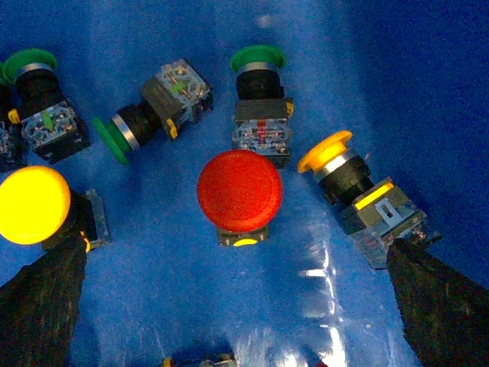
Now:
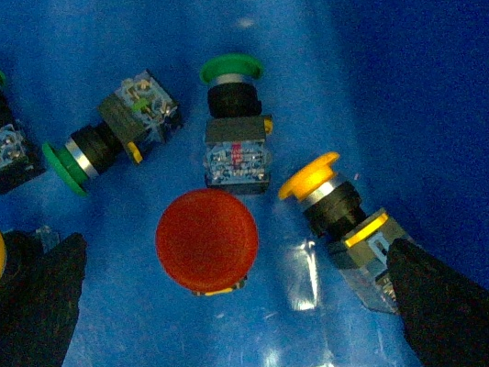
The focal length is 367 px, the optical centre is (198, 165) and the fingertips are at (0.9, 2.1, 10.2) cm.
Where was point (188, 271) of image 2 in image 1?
[223, 212]
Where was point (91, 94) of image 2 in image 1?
[131, 79]
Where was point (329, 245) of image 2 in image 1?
[341, 212]
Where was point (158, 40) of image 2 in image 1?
[191, 34]
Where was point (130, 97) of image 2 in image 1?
[169, 81]
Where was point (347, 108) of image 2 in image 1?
[359, 97]
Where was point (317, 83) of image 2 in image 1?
[333, 74]
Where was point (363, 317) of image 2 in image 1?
[370, 277]
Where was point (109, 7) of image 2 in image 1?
[147, 4]
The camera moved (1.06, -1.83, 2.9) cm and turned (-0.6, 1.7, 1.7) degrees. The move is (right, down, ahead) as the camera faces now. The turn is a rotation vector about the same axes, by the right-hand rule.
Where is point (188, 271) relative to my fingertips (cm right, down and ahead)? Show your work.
Same point in image 1: (223, 212)
Lens distortion: small
Corrected for the turn = (223, 212) rotated by (0.6, -1.7, -1.7) degrees = (213, 207)
Parallax in y = 207 - 271 = -64 px
Pixels from centre = 207 - 165 = 42 px
Depth = (focal length · move down - pixels from centre · move ahead) / parallax = (367 · (-1.83) - 42 · 2.9) / (-64) = (-671.61 - 121.8) / (-64) = -793.41 / (-64) = 12.4 cm
Right of the camera = (x - centre x) · depth / focal length = (188 - 198) · 12.4 / 367 = -0.3 cm
Down from the camera = (y - centre y) · depth / focal length = (271 - 165) · 12.4 / 367 = 3.6 cm
Offset = (right, down, depth) - fingertips = (-0.3, 3.6, 12.4) - (0.9, 2.1, 10.2) = (-1.2, 1.5, 2.2) cm
Is that point where the fingertips would close? no
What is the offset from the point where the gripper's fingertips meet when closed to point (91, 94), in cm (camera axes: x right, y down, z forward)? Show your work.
Same point in image 1: (131, 79)
Lens distortion: small
Corrected for the turn = (131, 79) rotated by (0.6, -1.7, -1.7) degrees = (117, 77)
Parallax in x = 117 - 91 = 26 px
Pixels from centre = 117 - 198 = -81 px
Depth = (focal length · move right - pixels from centre · move ahead) / parallax = (367 · 1.06 - (-81) · 2.9) / 26 = (389.02 - (-234.9)) / 26 = 623.92 / 26 = 24.0 cm
Right of the camera = (x - centre x) · depth / focal length = (91 - 198) · 24.0 / 367 = -7.0 cm
Down from the camera = (y - centre y) · depth / focal length = (94 - 165) · 24.0 / 367 = -4.6 cm
Offset = (right, down, depth) - fingertips = (-7.0, -4.6, 24.0) - (0.9, 2.1, 10.2) = (-7.9, -6.7, 13.8) cm
Is that point where the fingertips would close? no
